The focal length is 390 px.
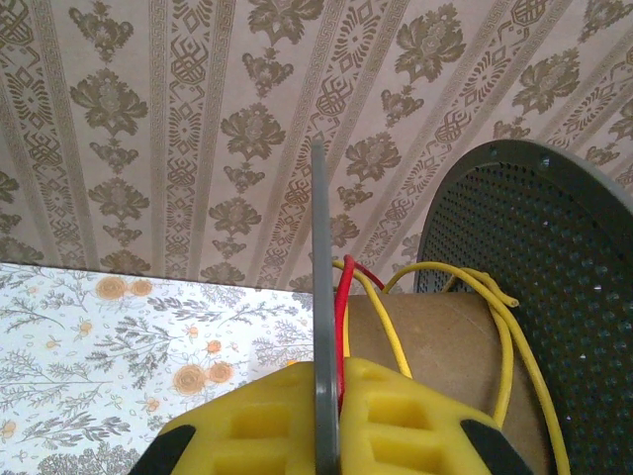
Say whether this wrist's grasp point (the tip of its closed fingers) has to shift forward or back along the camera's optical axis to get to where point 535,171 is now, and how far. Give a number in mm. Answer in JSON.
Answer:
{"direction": "forward", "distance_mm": 20}

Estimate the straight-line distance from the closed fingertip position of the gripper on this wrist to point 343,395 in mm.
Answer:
21

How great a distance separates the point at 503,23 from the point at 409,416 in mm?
389

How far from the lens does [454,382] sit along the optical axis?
4.22 inches

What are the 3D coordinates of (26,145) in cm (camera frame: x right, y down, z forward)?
(-31.1, -9.8, 40.4)

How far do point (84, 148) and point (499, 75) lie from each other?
443 mm

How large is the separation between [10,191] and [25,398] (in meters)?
0.24

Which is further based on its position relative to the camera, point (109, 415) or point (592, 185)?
point (109, 415)

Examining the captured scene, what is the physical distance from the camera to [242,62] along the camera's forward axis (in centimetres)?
35.7

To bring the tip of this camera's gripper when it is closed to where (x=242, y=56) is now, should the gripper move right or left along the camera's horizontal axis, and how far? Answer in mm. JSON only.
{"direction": "left", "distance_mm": 73}

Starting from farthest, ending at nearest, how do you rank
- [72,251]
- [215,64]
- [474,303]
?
[72,251] → [215,64] → [474,303]

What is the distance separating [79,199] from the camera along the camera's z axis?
0.47m

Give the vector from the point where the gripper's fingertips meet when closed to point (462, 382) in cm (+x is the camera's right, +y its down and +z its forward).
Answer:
(3.8, 0.6, 1.4)

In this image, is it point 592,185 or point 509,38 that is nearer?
point 592,185

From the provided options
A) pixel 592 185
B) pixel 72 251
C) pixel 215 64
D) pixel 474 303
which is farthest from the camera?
pixel 72 251

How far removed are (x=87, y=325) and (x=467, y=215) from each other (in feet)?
1.76

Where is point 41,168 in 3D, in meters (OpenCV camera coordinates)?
(-0.313, -0.078, 0.427)

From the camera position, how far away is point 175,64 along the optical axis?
1.158 ft

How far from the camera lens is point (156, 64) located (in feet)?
1.15

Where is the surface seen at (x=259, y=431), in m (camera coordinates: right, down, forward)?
(-0.012, 0.037, 0.074)

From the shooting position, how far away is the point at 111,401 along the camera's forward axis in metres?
0.47

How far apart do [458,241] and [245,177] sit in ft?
1.11

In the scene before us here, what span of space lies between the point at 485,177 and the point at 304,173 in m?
0.34

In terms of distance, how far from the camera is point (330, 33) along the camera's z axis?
1.126ft

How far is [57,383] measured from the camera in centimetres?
46.5

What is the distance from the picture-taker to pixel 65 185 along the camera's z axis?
44.8cm

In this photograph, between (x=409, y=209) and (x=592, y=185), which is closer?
(x=592, y=185)
